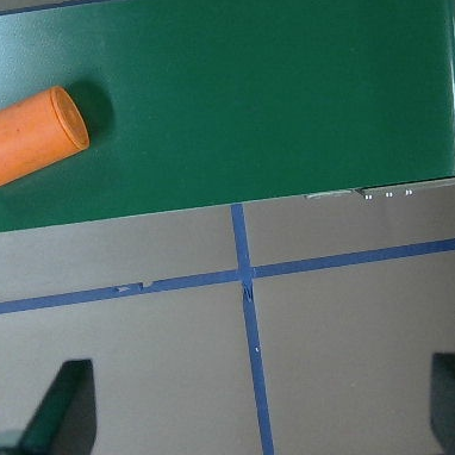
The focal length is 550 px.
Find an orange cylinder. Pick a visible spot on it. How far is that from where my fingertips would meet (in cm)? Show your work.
Where the fingertips would meet: pixel (258, 368), depth ≈ 16.0 cm
Orange cylinder: pixel (37, 132), depth ≈ 36.1 cm
Ahead = object depth - fingertip depth = 36.1 - 16.0 = 20.1 cm
Right of the fingertips ≈ -12.9 cm
Down from the fingertips ≈ -8.1 cm
Distance = sqrt(ahead^2 + right^2 + down^2) = sqrt(20.1^2 + (-12.9)^2 + (-8.1)^2) = 25.2 cm
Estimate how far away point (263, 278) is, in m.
0.470
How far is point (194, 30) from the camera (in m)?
0.378
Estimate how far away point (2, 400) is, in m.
0.486
